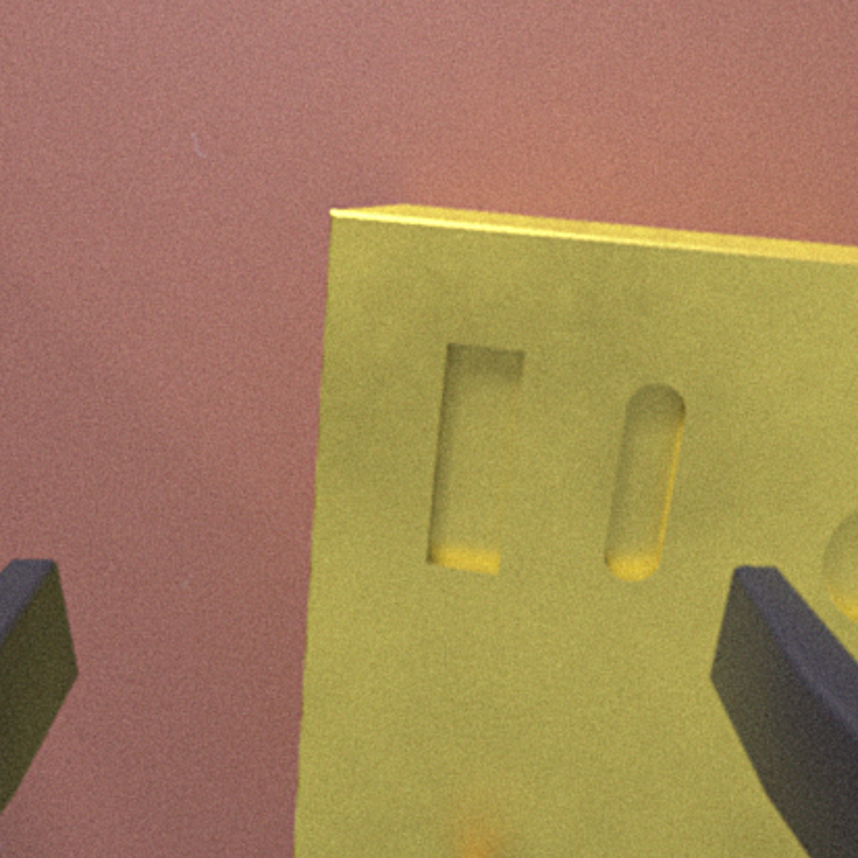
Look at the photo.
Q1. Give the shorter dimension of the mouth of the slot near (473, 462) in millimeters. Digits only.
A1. 13

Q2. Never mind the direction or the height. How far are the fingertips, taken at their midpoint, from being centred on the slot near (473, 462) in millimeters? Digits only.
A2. 11

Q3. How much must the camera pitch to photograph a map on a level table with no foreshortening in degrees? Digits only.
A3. 20

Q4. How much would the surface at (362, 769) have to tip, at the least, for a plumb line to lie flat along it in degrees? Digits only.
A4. 90

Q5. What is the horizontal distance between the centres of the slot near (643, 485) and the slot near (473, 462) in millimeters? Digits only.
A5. 29

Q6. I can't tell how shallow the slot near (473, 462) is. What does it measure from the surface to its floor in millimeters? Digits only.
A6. 3

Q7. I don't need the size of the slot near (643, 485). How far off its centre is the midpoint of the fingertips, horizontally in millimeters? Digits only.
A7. 36

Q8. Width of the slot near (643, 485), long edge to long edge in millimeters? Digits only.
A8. 10

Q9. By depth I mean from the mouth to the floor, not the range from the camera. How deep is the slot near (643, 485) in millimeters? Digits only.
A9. 3

